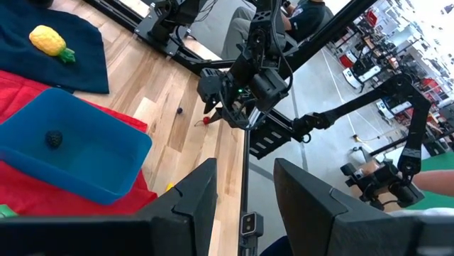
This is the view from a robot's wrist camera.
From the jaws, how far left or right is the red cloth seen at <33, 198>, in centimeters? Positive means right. -29.2
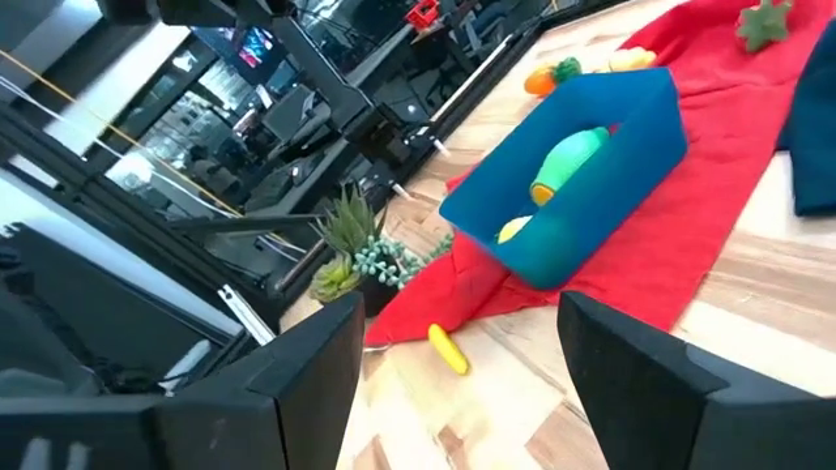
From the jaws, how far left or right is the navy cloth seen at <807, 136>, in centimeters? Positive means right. +22.3
